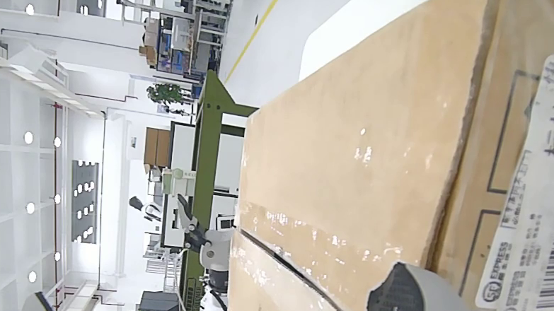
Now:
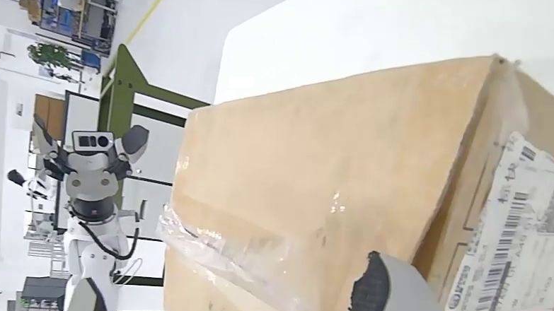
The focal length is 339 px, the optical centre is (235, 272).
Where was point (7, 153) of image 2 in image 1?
[131, 182]
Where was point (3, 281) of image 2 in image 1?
[125, 295]
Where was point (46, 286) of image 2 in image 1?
[159, 300]
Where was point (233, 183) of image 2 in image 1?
[276, 181]
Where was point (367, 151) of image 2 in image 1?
[379, 117]
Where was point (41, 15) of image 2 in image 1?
[157, 58]
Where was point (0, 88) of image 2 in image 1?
[126, 127]
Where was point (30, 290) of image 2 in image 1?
[145, 303]
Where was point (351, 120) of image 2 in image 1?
[366, 87]
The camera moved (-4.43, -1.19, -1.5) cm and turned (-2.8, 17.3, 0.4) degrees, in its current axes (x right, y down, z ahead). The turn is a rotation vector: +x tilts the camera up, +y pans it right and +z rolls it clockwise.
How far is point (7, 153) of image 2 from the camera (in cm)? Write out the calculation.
Same point in image 1: (131, 182)
Lens distortion: small
Without the rotation = (131, 182) rotated by (2.8, -17.3, -0.4) degrees = (-1, 149)
Parallax in x = -1 - 7 = -8 px, too small to triangulate
Depth: about 529.7 cm
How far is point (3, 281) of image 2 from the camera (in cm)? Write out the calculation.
Same point in image 1: (125, 295)
Lens distortion: small
Without the rotation = (125, 295) rotated by (2.8, -17.3, -0.4) degrees = (-4, 282)
Parallax in x = -4 - 3 = -7 px, too small to triangulate
Depth: about 556.7 cm
